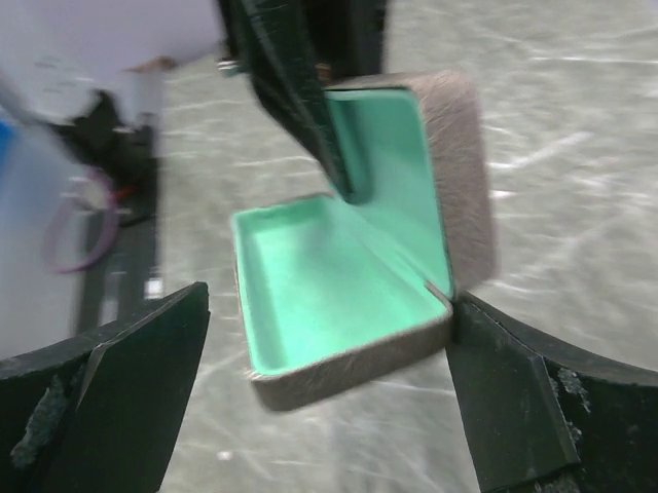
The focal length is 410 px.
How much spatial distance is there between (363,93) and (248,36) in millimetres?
71

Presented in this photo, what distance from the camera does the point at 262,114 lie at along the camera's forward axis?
0.616 m

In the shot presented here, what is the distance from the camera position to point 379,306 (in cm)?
15.7

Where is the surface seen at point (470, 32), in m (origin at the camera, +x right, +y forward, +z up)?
(0.195, 0.584, 0.309)

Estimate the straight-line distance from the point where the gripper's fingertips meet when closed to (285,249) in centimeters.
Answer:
7.8

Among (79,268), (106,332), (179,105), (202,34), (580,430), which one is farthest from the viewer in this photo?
(202,34)

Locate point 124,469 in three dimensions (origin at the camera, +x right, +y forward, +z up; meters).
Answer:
(-0.049, 0.093, -0.052)

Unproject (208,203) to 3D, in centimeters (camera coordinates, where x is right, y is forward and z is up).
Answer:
(-17.6, 55.3, 5.5)

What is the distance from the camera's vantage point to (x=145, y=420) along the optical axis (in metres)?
0.102

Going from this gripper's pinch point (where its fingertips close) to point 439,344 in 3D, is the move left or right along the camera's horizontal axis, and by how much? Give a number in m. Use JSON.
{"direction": "right", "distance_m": 0.038}

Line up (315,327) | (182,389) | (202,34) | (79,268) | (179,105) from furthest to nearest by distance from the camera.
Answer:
(202,34)
(179,105)
(79,268)
(315,327)
(182,389)

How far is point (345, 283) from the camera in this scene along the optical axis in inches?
7.04

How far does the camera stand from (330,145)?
0.619 feet

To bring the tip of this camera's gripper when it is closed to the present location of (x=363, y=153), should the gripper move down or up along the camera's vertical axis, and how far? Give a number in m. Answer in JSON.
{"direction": "up", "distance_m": 0.059}

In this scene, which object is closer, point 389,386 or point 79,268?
point 389,386

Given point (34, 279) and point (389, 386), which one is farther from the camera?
point (34, 279)

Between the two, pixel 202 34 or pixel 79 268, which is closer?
pixel 79 268

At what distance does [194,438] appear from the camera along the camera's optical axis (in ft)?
1.297

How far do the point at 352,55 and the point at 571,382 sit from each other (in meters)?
0.153

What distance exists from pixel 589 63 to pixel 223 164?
498 millimetres

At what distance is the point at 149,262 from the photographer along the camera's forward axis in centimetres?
52.5

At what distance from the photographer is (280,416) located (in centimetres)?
38.4

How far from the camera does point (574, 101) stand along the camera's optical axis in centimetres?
47.5

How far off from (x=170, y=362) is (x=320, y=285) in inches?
3.13

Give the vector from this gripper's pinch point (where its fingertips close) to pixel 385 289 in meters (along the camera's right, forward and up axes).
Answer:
(0.025, 0.018, 0.000)

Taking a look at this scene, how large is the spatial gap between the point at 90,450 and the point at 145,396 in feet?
0.071

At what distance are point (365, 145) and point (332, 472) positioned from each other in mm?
297
